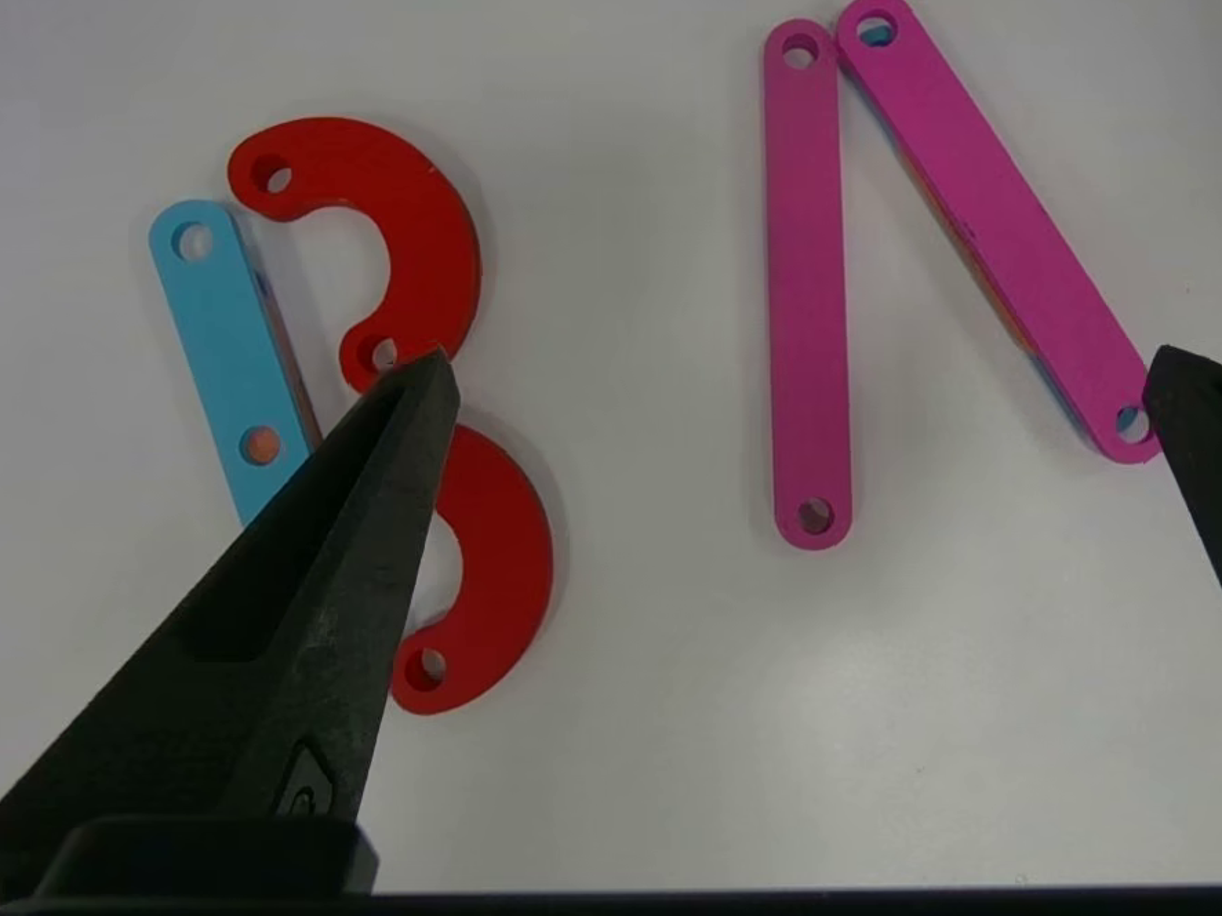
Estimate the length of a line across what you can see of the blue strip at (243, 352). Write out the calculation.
Actual size ≈ 2.2 cm
Edge pixels: (189, 371), (279, 340)
Apparent size = √((279 - 189)² + (371 - 340)²) = 95 px
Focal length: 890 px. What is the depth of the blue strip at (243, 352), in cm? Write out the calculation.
Depth = focal length × actual size / apparent size = 890 × 2.2 / 95 = 20.6 cm
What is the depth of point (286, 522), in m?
0.087
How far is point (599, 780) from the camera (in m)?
0.210
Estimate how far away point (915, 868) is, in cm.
21.0
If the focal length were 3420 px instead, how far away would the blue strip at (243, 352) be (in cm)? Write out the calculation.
Depth = focal length × actual size / apparent size = 3420 × 2.2 / 95 = 79.2 cm
